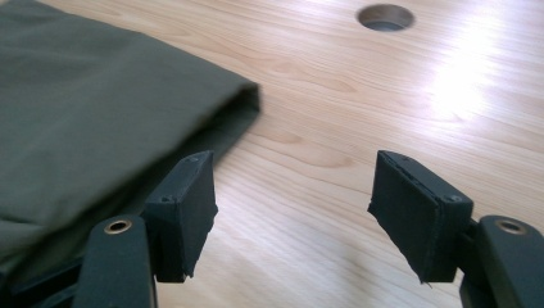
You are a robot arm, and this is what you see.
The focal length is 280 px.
In terms of distance to the camera, between the spot at 404,262 and the spot at 395,18 the larger belongs to the spot at 395,18.
Relative to the camera, the spot at 507,82 sits at a depth of 187mm.
Comparing the spot at 172,143 and the spot at 55,252, the smaller distance from the camera belongs to the spot at 55,252.
The camera sees the spot at 159,16 at a depth of 286mm.
The depth of the spot at 376,42 is 226mm.
